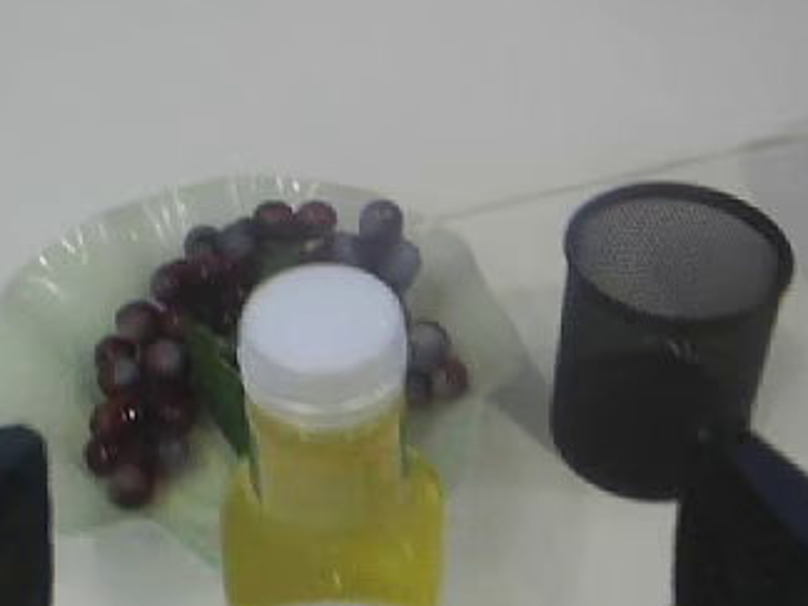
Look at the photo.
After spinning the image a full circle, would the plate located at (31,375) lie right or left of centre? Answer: Left
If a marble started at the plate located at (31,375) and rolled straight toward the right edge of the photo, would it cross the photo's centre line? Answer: Yes
